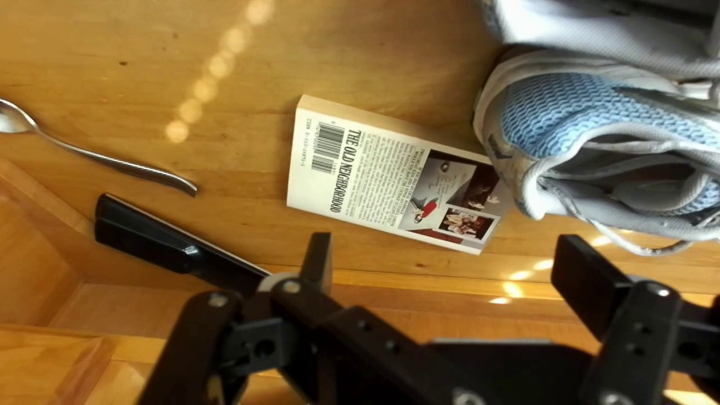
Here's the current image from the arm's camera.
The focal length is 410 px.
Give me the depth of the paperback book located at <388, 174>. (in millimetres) 321
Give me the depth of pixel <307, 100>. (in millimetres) 300
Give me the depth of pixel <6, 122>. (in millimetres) 349
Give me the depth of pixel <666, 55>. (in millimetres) 159
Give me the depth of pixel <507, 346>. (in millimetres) 95
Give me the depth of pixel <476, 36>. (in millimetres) 259
